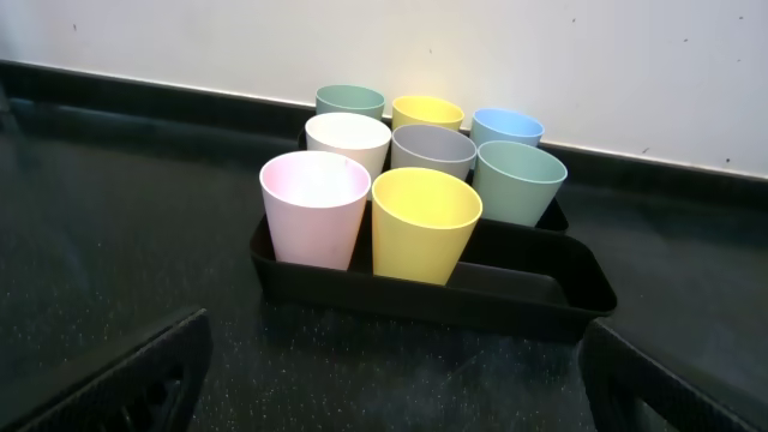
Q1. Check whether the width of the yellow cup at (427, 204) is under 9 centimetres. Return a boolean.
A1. True

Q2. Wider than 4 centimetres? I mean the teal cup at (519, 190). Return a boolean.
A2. True

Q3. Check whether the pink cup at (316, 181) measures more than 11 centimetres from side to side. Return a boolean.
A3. False

